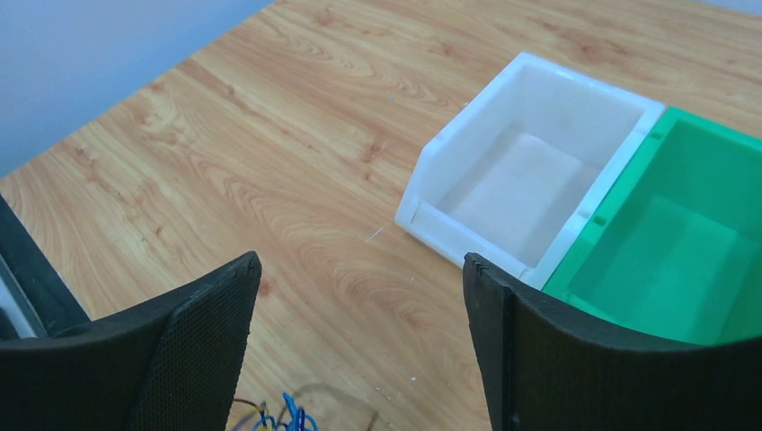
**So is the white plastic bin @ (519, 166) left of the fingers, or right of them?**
right

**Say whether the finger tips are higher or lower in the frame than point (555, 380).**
higher

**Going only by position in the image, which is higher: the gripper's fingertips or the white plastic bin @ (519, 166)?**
the white plastic bin @ (519, 166)

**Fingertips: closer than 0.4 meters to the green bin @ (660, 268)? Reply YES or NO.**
YES

